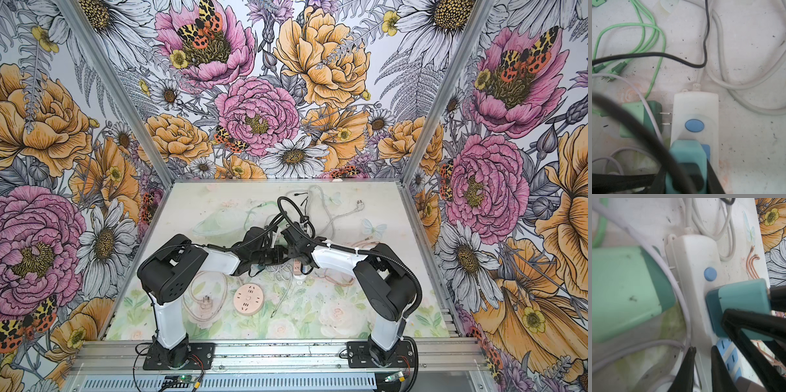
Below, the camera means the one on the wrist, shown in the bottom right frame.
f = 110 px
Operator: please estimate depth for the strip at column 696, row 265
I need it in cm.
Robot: ~9.4 cm
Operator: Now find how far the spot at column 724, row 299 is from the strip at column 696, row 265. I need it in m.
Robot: ~0.037 m
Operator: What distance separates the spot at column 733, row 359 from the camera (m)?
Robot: ~0.120 m
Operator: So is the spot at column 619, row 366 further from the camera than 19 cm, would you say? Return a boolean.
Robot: false
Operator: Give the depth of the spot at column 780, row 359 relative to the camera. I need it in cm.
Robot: ~8.7 cm
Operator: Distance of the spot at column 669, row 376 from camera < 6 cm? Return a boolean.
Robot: false
